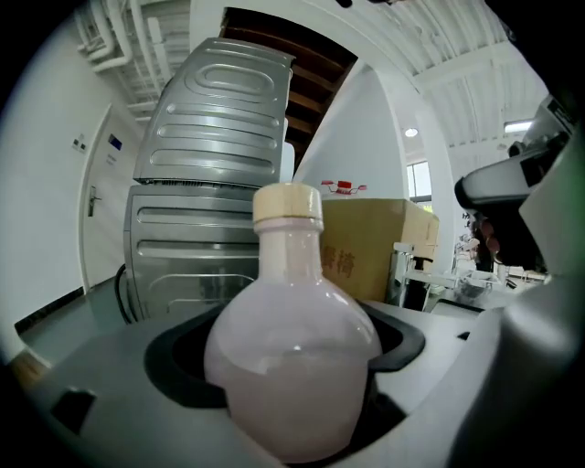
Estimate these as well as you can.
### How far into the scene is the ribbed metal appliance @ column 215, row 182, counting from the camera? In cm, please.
The ribbed metal appliance @ column 215, row 182 lies at roughly 35.5 cm from the camera.

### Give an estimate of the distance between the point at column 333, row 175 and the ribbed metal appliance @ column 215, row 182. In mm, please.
As the crow flies, the point at column 333, row 175 to the ribbed metal appliance @ column 215, row 182 is 1282 mm.

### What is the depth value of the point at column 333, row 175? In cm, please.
The point at column 333, row 175 is at a depth of 135.5 cm.

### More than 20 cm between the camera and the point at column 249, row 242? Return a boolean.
true

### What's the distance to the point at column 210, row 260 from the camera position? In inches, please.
The point at column 210, row 260 appears at a camera distance of 14.3 in.

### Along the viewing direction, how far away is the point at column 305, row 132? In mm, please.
Looking through the camera, the point at column 305, row 132 is about 1417 mm away.

